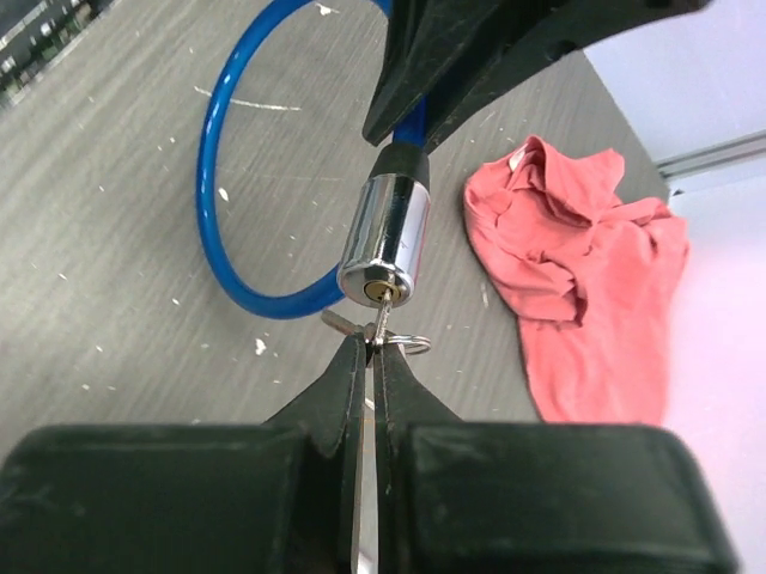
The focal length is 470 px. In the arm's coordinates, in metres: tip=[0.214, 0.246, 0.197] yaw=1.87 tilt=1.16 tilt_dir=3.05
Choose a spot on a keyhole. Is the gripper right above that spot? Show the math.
Keyhole: at (378, 291)
Going straight down, the gripper lands at: (177, 352)
Gap right in the picture ≈ -0.002 m
Gap up in the picture ≈ 0.017 m
Picture right, in the arm's axes = (cos(yaw), sin(yaw)) = (cos(1.87), sin(1.87)) = (-0.295, 0.956)
Picture up, in the arm's axes = (-sin(yaw), cos(yaw)) = (-0.956, -0.295)
Move = gap right × picture right + gap up × picture up = -0.002 × (-0.295, 0.956) + 0.017 × (-0.956, -0.295) = (-0.016, -0.007) m
Goal = tip + move = (0.214, 0.246) + (-0.016, -0.007) = (0.198, 0.239) m
Distance to move = √((-0.016)² + (-0.007)²) = 0.017 m
Lined up (within 0.02 m)? 0.017 < 0.02, so yes
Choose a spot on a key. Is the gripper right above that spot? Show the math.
Key: at (382, 318)
Going straight down, the gripper lands at: (177, 352)
Gap right in the picture ≈ -0.001 m
Gap up in the picture ≈ 0.009 m
Picture right, in the arm's axes = (cos(yaw), sin(yaw)) = (cos(1.87), sin(1.87)) = (-0.295, 0.956)
Picture up, in the arm's axes = (-sin(yaw), cos(yaw)) = (-0.956, -0.295)
Move = gap right × picture right + gap up × picture up = -0.001 × (-0.295, 0.956) + 0.009 × (-0.956, -0.295) = (-0.008, -0.004) m
Goal = tip + move = (0.214, 0.246) + (-0.008, -0.004) = (0.206, 0.242) m
Distance to move = √((-0.008)² + (-0.004)²) = 0.009 m
Lined up (within 0.02 m)? 0.009 < 0.02, so yes
